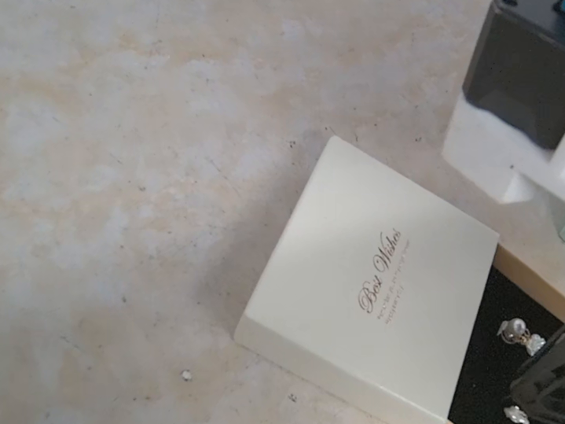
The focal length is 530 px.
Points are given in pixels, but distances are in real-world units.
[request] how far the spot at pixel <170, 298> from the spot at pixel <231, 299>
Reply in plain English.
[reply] About 2.6 cm, straight-line.
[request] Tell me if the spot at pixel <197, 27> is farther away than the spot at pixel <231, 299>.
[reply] Yep
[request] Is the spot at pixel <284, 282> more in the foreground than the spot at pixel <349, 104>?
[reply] Yep
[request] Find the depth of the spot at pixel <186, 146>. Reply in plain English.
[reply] Close to 26.5 cm.
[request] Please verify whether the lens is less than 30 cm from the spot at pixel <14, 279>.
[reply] Yep
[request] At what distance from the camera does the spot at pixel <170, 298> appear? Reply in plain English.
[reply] Its depth is about 23.1 cm.
